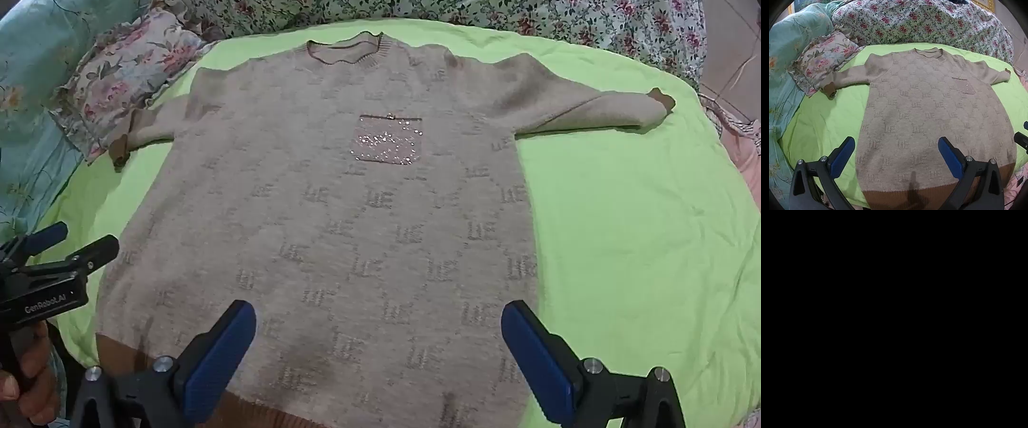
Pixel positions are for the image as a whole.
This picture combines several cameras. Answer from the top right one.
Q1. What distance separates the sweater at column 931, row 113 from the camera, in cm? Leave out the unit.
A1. 24.6

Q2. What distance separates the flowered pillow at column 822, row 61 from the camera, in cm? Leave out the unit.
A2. 34.8

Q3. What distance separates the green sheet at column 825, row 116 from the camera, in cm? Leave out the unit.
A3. 27.2

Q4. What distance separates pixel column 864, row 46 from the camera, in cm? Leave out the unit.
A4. 49.3

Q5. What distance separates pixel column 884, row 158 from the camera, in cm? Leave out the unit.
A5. 19.3

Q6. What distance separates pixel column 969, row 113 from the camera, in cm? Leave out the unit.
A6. 23.2

